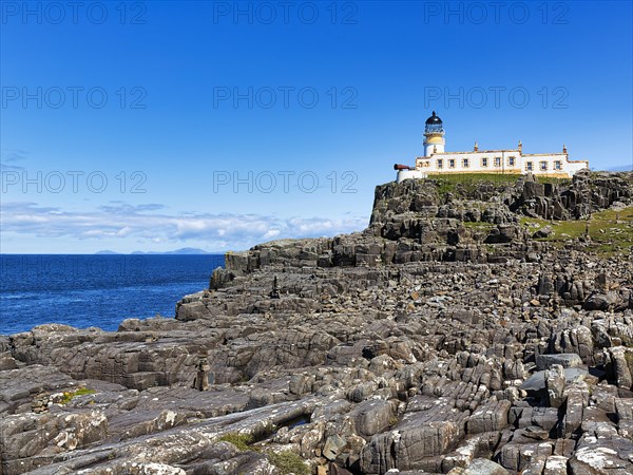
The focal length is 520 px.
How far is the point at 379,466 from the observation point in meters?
16.3

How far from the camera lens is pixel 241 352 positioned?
34.0m

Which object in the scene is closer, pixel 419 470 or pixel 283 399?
pixel 419 470

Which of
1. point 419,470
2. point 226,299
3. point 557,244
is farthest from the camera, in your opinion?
point 557,244

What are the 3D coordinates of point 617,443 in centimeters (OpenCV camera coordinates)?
(798, 547, 1382)

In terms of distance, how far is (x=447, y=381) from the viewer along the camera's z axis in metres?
22.7

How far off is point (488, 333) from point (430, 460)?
20278 millimetres

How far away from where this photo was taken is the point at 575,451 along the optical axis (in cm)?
1382

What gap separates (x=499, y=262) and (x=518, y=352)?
34.7 m

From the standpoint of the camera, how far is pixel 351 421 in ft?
61.4

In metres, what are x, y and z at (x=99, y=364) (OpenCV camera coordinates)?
(-13.51, 7.92, 32.50)

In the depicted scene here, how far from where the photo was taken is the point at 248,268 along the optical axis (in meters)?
74.1

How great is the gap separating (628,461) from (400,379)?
11.2m

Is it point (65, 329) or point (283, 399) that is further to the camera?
point (65, 329)

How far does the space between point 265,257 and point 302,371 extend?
146ft

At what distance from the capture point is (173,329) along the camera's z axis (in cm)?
4128

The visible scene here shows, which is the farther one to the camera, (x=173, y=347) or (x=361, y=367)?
(x=173, y=347)

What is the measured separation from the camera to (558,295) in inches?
1718

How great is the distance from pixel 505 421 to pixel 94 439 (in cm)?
1445

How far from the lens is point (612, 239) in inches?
2621

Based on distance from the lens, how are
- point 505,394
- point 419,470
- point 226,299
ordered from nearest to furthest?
point 419,470 < point 505,394 < point 226,299

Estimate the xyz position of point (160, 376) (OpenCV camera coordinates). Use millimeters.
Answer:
(-9585, 8545, 32125)

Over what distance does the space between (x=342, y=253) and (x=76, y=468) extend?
5555 cm
